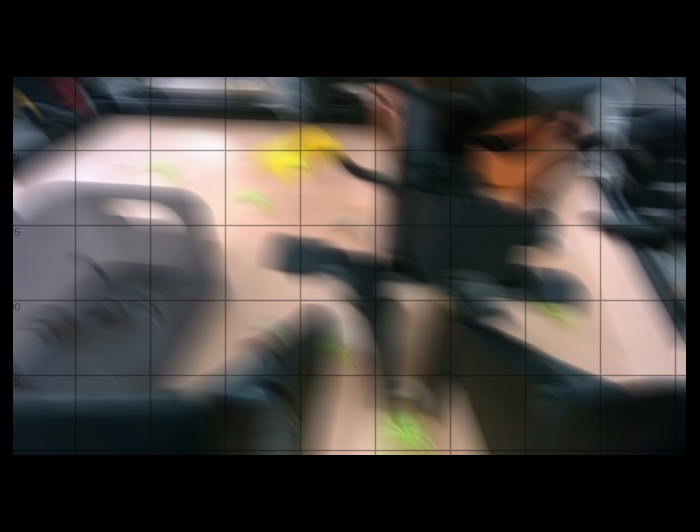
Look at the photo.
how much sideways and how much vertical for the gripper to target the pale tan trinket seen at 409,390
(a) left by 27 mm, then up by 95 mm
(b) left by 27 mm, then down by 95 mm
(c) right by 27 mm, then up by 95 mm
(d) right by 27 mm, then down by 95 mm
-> d
